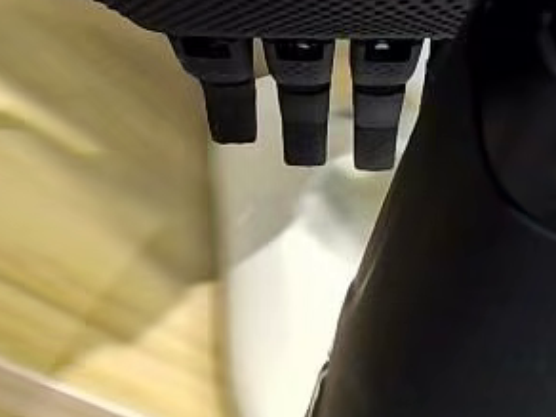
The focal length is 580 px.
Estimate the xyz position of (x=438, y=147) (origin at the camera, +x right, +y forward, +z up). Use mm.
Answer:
(17, 59, 6)

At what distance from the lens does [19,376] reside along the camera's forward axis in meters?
0.161

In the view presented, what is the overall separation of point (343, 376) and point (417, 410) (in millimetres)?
13

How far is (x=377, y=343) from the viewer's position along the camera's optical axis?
7.5 centimetres

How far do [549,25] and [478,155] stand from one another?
14 millimetres

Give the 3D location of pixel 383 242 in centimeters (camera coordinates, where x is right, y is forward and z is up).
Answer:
(1.3, 7.1, -0.4)

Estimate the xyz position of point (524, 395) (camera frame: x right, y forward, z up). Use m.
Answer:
(0.028, 0.065, -0.021)

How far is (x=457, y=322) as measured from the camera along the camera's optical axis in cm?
6.4

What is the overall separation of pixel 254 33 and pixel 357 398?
53 mm

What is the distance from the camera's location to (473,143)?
0.183 ft

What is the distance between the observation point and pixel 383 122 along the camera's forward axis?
154 millimetres

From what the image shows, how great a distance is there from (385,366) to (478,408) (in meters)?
0.012

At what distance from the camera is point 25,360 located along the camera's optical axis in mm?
163

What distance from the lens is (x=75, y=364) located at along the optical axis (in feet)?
0.569

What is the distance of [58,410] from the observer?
169 millimetres

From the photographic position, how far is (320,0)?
0.070m
